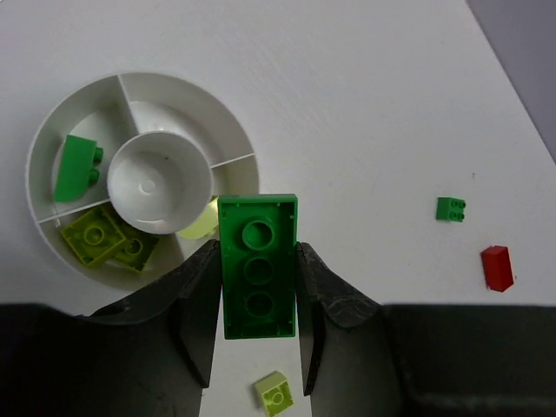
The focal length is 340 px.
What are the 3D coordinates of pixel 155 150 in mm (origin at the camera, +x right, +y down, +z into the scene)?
(-75, -40, 221)

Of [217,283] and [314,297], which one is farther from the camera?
[217,283]

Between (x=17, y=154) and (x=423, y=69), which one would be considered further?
(x=423, y=69)

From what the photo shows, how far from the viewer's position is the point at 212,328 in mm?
123

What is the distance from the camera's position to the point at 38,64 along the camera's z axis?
271 mm

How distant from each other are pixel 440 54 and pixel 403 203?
0.705 ft

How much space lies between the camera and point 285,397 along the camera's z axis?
0.360 meters

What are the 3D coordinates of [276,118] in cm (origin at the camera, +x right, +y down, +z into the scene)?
(0.6, -10.0, 36.5)

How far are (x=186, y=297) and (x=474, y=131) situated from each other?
1.795 ft

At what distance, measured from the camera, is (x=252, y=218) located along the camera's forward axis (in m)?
0.139

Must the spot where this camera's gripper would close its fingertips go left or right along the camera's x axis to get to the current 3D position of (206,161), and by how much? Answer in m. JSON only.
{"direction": "left", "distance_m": 0.035}

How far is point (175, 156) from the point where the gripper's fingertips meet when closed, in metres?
0.103

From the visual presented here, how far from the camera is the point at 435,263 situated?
48.0cm

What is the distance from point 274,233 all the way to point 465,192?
464 mm

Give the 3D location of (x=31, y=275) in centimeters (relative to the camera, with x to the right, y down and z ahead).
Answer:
(-19.6, 5.2, 27.6)

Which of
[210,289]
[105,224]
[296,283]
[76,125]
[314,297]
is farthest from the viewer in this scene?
[76,125]

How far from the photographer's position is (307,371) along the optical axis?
3.86 inches

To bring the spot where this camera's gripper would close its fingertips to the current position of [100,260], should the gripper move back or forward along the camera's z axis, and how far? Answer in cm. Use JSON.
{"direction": "forward", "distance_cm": 8.1}

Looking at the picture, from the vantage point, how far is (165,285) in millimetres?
94

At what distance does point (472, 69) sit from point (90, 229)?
541 millimetres

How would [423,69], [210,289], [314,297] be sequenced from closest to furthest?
[314,297] → [210,289] → [423,69]

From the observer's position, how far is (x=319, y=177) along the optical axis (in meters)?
0.391

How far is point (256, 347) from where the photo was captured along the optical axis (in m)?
0.366

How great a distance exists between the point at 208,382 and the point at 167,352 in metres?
0.052

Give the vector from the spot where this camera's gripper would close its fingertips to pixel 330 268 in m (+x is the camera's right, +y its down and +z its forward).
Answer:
(0.075, 0.050, 0.254)

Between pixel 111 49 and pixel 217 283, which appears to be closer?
pixel 217 283

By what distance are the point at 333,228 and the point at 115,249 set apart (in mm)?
247
